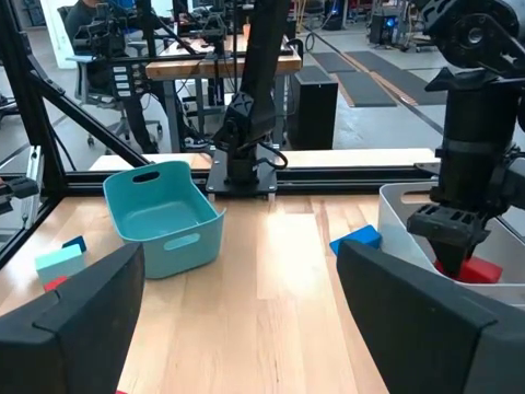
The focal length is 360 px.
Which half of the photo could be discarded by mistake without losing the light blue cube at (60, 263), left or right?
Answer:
Right
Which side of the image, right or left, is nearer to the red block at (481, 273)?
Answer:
Right
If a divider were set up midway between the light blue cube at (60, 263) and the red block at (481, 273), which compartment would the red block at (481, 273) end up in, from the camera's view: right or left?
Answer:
Right
